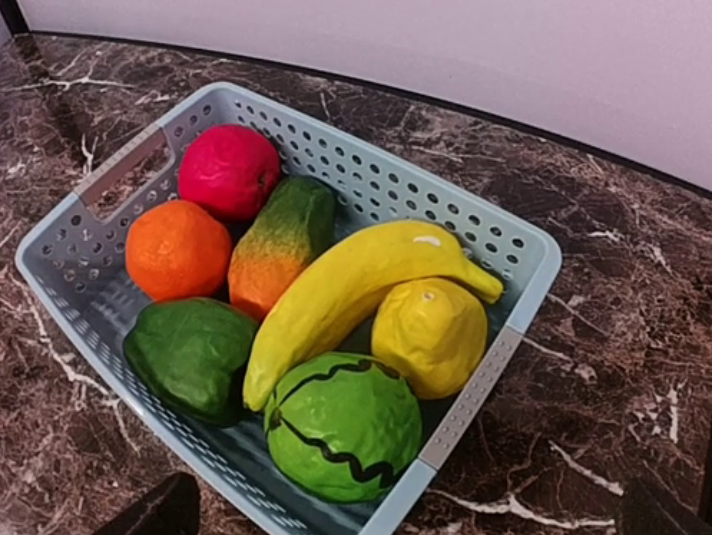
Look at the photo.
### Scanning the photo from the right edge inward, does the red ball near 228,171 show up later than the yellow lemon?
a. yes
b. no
a. yes

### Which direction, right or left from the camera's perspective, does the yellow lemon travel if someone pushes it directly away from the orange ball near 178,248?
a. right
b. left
a. right

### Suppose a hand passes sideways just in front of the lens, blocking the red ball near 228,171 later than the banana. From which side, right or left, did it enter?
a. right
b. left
a. right

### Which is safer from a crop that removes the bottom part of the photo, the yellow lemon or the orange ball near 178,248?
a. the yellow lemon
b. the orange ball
b. the orange ball

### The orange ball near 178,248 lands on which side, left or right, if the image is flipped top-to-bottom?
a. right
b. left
b. left

